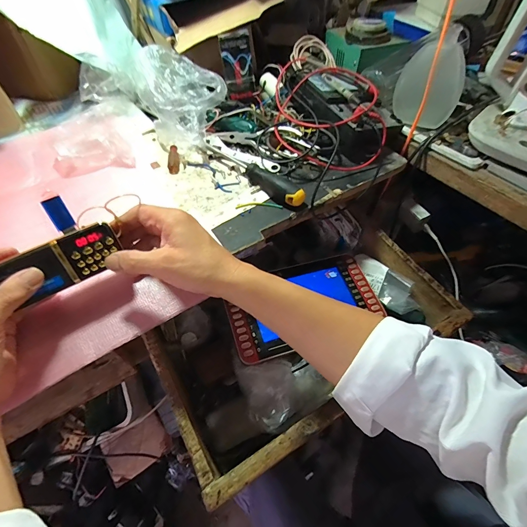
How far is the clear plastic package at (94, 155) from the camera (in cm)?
46.2
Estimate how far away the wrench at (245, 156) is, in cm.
48.3
